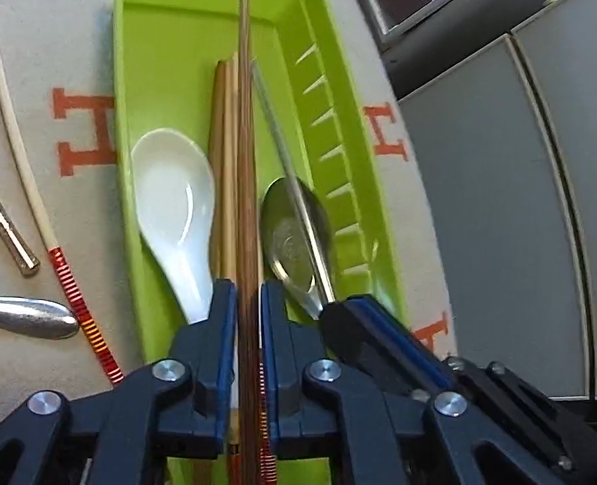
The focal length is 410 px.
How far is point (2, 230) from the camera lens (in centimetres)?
13.6

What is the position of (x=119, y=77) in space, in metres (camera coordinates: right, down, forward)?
(-0.065, -0.059, 0.129)

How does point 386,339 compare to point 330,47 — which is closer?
point 386,339

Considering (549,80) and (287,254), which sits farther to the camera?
(549,80)

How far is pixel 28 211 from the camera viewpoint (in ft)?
0.48

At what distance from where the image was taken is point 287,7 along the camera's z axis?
0.22 m

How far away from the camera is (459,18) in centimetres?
54.9

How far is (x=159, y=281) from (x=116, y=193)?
1.74 inches

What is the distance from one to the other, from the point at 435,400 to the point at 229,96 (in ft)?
0.55

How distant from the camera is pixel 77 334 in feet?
0.49

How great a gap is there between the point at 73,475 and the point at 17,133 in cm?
14.6

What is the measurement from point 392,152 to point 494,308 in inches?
17.12

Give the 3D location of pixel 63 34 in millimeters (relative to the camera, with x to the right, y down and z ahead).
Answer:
(-118, -103, 161)

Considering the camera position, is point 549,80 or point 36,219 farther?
point 549,80

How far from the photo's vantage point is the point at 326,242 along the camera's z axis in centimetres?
21.1

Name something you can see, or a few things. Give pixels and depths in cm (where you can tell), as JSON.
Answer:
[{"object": "steel spoon", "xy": [295, 241], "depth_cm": 20.2}, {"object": "white spoon", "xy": [175, 187], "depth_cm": 17.4}, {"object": "dark wooden chopstick", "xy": [244, 160]}, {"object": "thin metal chopstick", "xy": [284, 155], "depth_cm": 21.3}, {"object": "orange-and-cream H-patterned cloth", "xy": [77, 134], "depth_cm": 16.1}]

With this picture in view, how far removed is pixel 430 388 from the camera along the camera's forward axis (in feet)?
0.38

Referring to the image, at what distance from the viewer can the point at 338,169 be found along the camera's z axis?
0.680 ft
